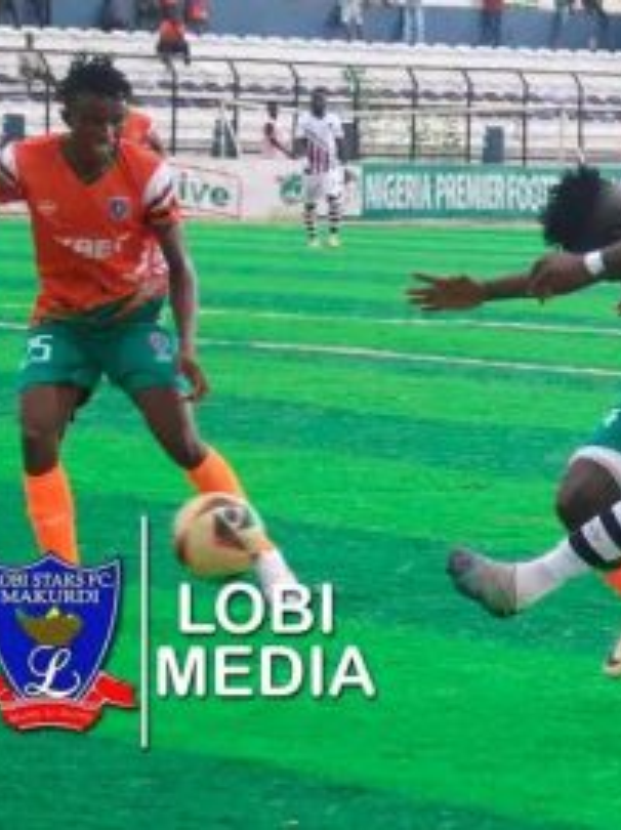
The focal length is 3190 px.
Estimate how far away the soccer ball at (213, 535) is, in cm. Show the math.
Edge pixels: (172, 534), (265, 534)
True size ≈ 30.7 cm
Size in the image = 265 − 172 = 93 px
Depth = focal length × true size / size in the image = 3190 × 30.7 / 93 = 1053.0 cm
